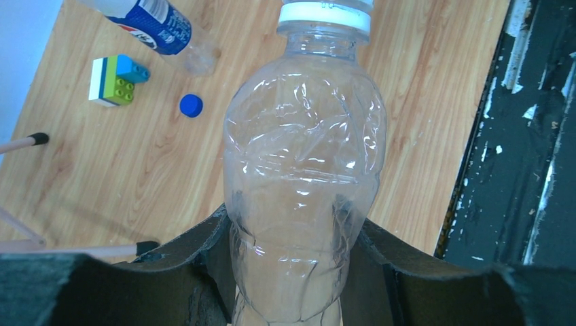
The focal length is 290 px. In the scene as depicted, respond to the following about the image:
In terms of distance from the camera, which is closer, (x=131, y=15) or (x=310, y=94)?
(x=310, y=94)

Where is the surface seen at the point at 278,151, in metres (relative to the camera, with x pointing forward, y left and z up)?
(0.089, 0.004, 0.004)

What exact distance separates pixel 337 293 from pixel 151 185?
37.7cm

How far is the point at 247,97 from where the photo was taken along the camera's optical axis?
0.095 m

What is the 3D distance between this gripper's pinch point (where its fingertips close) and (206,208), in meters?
0.250

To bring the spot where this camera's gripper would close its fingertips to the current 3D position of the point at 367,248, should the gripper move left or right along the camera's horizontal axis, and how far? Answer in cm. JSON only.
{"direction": "right", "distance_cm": 2.3}

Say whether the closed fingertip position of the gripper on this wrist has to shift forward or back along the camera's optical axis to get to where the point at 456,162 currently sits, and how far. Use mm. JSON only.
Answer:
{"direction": "forward", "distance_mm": 139}

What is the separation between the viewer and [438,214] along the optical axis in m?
0.287

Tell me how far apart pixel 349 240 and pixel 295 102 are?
4.6 cm

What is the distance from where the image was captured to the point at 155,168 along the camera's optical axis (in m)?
0.408

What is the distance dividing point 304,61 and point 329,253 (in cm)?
6.0

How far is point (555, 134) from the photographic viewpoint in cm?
26.4

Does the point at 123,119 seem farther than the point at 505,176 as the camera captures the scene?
Yes

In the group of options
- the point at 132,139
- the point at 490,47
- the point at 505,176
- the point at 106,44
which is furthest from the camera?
the point at 106,44

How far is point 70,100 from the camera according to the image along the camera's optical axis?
0.490m

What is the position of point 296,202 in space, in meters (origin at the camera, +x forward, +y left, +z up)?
(0.087, -0.001, -0.011)

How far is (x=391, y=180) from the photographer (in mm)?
306

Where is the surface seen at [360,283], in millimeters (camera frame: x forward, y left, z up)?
(93, -21, -37)

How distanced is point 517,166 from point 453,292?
291mm

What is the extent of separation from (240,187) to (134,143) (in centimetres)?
40.1

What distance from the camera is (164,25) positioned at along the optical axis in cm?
30.2

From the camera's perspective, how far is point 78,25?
1.685 ft

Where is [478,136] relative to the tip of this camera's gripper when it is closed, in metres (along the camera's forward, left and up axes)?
(0.137, -0.183, 0.046)

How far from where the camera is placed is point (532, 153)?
0.268m

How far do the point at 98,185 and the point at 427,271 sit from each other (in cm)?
49.6

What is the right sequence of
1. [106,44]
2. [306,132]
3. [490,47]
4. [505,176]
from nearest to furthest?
[306,132] < [505,176] < [490,47] < [106,44]

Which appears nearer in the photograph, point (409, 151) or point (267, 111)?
point (267, 111)
